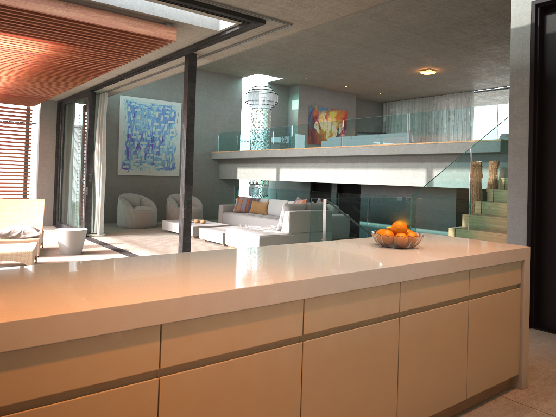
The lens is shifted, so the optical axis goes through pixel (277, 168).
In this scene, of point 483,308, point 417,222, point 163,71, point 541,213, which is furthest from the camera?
point 163,71

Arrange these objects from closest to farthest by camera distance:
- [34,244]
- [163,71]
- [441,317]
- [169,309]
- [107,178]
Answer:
[169,309] < [441,317] < [34,244] < [163,71] < [107,178]

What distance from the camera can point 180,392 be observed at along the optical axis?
160 centimetres

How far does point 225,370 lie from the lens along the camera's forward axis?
1.70 m

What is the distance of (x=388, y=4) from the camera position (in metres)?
8.18

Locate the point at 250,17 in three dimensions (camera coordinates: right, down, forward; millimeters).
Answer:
(-288, -1549, 4935)

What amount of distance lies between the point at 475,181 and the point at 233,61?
7.77 meters

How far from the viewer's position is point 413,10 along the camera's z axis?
846 centimetres

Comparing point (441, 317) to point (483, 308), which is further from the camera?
point (483, 308)

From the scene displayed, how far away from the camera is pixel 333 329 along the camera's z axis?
206 centimetres

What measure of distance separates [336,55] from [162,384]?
1082 cm

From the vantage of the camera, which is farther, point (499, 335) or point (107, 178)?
point (107, 178)

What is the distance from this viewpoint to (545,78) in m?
4.41

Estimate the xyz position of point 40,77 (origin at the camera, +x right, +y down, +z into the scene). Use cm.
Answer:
(-375, -144, 760)

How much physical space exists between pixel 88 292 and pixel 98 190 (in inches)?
352

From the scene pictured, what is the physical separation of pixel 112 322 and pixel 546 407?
265 cm

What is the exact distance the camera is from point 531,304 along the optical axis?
434 centimetres

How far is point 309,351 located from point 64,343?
97 centimetres

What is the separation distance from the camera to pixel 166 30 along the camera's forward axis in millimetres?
5196

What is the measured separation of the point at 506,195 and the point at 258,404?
6000 millimetres

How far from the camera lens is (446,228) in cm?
620

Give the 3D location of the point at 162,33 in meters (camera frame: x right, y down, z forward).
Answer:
(-1.24, -1.45, 5.17)
